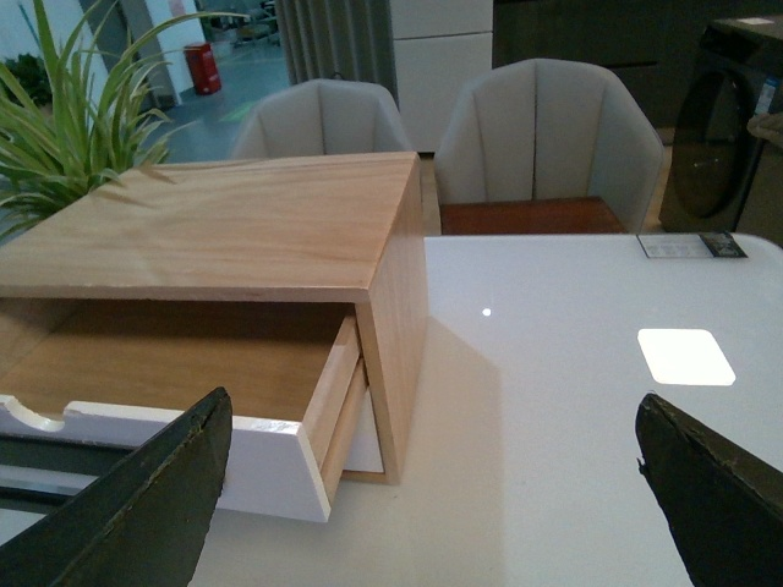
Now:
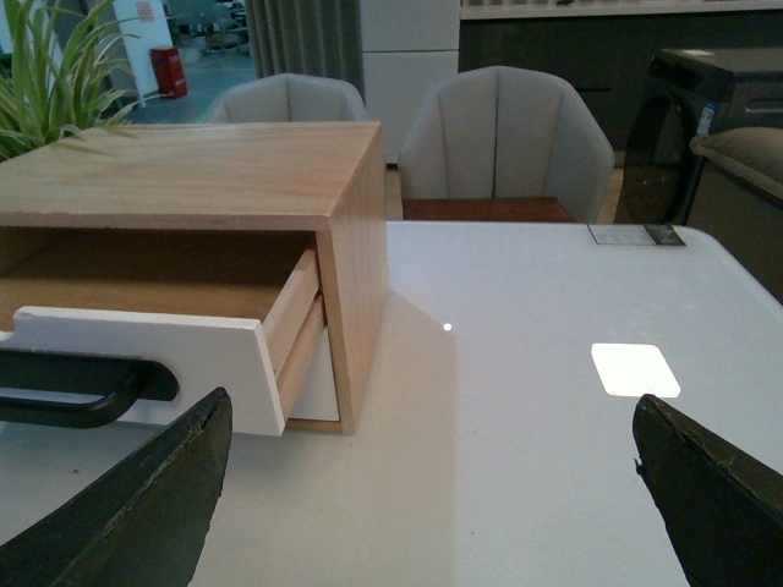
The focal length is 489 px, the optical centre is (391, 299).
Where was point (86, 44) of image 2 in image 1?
[121, 82]
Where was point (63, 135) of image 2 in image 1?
[103, 181]
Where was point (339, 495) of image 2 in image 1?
[386, 553]
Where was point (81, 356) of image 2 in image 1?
[128, 452]
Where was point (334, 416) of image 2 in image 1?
[379, 468]
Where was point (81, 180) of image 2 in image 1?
[122, 240]
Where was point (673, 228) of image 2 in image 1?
[732, 236]
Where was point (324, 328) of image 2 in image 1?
[366, 390]
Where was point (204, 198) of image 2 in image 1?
[242, 265]
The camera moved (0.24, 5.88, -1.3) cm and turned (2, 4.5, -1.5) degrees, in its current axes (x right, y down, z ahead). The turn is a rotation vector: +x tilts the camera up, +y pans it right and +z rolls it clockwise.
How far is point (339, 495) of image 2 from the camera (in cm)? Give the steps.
Match in image 1: (386, 553)
Lens distortion: small
Without the rotation = (386, 553) rotated by (-2, -4.5, 1.5) degrees = (340, 576)
Shift in y = 576 − 495 = 81 px
Pixels from centre = 576 − 299 = 277 px
Depth = (focal length × move down − pixels from centre × move ahead) ÷ shift = (489 × 5.88 − 277 × (-1.3)) ÷ 81 = (2875.32 − (-360.1)) ÷ 81 = 3235.42 ÷ 81 = 39.9 cm
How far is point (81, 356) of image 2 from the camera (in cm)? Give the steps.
Match in image 1: (128, 452)
Lens distortion: small
Without the rotation = (128, 452) rotated by (-2, -4.5, 1.5) degrees = (68, 471)
Shift in y = 471 − 356 = 115 px
Pixels from centre = 471 − 299 = 172 px
Depth = (focal length × move down − pixels from centre × move ahead) ÷ shift = (489 × 5.88 − 172 × (-1.3)) ÷ 115 = (2875.32 − (-223.6)) ÷ 115 = 3098.92 ÷ 115 = 26.9 cm
